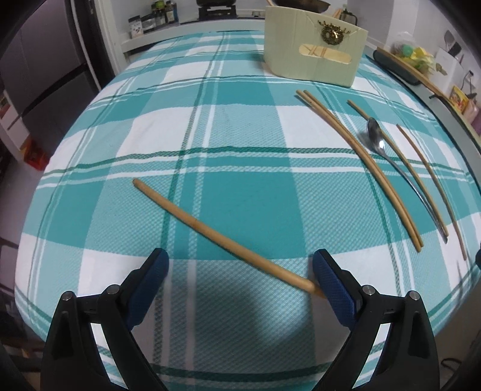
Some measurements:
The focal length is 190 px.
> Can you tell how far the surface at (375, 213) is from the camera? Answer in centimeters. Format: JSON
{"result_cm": 12.4}
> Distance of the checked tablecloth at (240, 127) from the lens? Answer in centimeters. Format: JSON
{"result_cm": 17.5}
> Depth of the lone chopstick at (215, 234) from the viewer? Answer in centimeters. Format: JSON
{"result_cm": 11.7}
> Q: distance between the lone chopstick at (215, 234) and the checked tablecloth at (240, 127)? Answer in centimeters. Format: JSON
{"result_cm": 11.2}
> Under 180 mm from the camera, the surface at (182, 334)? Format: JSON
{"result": true}
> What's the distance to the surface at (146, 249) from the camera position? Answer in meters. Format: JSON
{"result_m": 0.114}
